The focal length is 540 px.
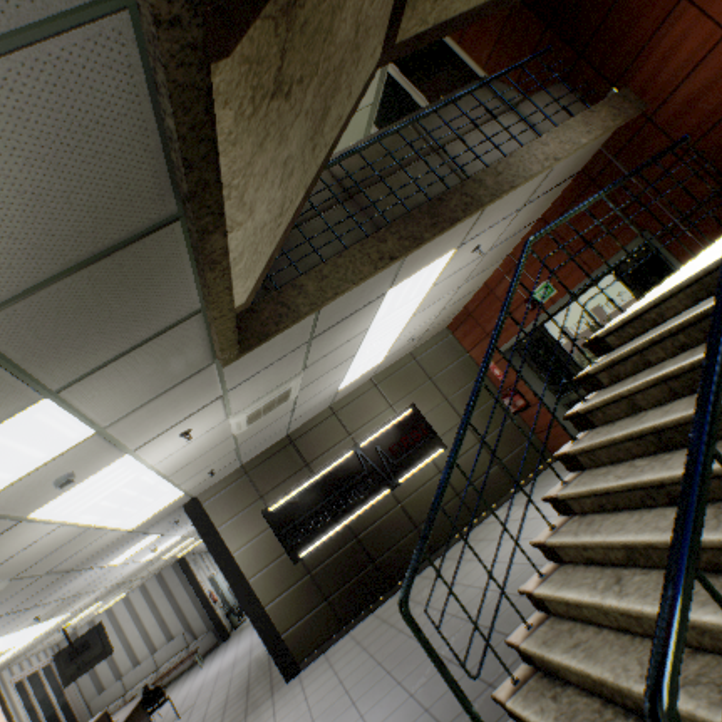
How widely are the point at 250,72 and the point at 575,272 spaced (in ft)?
21.1

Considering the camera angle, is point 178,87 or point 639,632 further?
point 639,632

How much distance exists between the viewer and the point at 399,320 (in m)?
7.50

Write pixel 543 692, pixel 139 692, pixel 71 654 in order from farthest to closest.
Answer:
pixel 139 692, pixel 71 654, pixel 543 692

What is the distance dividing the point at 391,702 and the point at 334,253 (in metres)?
4.47

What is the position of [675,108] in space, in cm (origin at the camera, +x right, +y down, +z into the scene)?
(303, -248, 545)

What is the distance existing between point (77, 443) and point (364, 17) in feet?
12.2

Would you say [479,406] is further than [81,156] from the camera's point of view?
Yes

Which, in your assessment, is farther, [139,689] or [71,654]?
[139,689]

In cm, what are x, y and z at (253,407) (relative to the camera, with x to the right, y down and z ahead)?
(-125, 52, 612)

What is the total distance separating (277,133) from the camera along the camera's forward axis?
2.97 meters

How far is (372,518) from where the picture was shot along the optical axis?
9.84m

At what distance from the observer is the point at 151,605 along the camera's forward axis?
1919cm

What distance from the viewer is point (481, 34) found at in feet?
21.8

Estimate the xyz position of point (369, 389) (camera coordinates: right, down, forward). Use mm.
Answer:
(120, 523, 10595)

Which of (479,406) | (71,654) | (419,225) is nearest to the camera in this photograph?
(419,225)

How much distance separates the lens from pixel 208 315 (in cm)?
328

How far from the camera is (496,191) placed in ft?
16.3

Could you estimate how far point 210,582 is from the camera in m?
22.9

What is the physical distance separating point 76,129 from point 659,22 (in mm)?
5642

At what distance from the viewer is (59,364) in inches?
103

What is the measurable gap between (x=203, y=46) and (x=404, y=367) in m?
9.54

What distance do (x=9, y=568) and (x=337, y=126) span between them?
5592 millimetres
